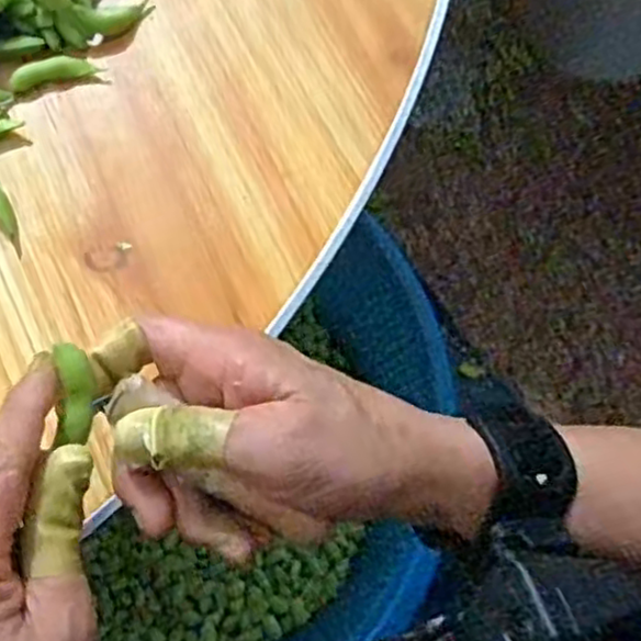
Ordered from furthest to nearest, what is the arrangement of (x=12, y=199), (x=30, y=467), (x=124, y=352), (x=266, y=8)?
1. (x=266, y=8)
2. (x=12, y=199)
3. (x=124, y=352)
4. (x=30, y=467)

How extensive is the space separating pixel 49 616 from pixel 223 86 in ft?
0.867

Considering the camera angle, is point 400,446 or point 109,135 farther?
point 109,135

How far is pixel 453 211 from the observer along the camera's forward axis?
122.5 centimetres

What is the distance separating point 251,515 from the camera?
28.7 centimetres

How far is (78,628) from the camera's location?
0.802ft

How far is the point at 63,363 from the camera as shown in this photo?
10.36 inches

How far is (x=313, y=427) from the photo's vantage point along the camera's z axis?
26.2 centimetres

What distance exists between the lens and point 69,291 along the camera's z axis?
0.347 meters

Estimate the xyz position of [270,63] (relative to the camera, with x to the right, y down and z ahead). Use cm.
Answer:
(-2.8, -13.6, 39.1)

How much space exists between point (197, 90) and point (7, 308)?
0.486 ft

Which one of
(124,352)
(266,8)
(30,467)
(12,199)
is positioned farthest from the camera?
(266,8)

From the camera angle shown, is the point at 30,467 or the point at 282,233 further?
the point at 282,233

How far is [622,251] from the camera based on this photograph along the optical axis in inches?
47.42

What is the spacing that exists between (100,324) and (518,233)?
38.77 inches

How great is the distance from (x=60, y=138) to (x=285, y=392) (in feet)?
0.648

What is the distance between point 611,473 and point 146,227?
22.5cm

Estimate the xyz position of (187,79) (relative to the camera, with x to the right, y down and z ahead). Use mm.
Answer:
(-71, -126, 383)

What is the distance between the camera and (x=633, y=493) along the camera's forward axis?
324mm

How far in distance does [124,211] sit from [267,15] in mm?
135

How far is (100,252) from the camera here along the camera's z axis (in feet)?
1.158

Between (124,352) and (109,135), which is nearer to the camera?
(124,352)

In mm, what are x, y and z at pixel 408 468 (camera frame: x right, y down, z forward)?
(28, 50, 271)
